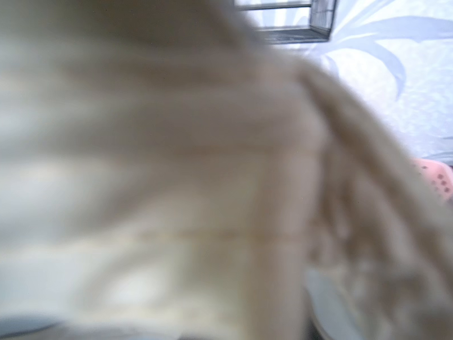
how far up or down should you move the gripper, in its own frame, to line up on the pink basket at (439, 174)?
Down: 0.065m
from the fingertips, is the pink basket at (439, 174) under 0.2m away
No
